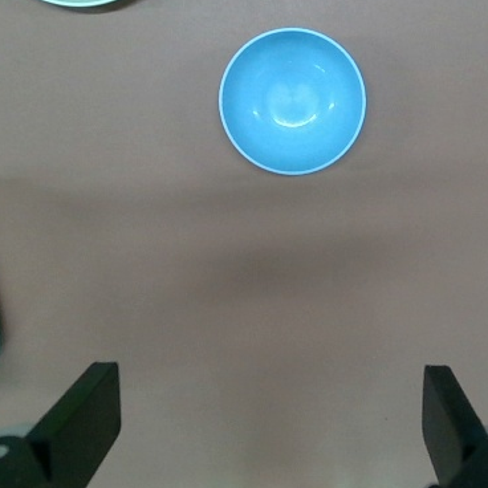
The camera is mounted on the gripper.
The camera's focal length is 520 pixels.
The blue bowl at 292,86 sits 37 centimetres from the gripper's fingertips.
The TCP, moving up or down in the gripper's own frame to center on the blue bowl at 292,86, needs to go 13 centimetres up.
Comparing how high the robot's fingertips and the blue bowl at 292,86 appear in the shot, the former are lower.
